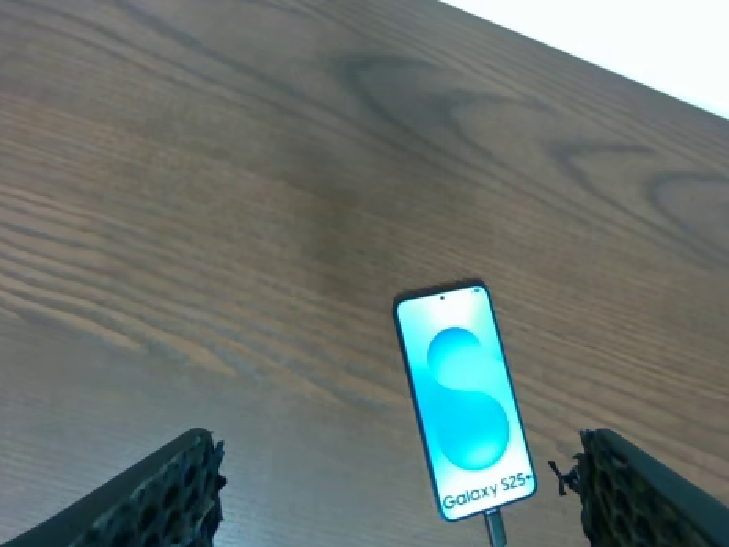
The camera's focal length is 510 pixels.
[INFO] length (the phone): 16.0 cm.
[INFO] true width of the phone: 7.4 cm.
[INFO] camera depth of the phone: 35.9 cm.
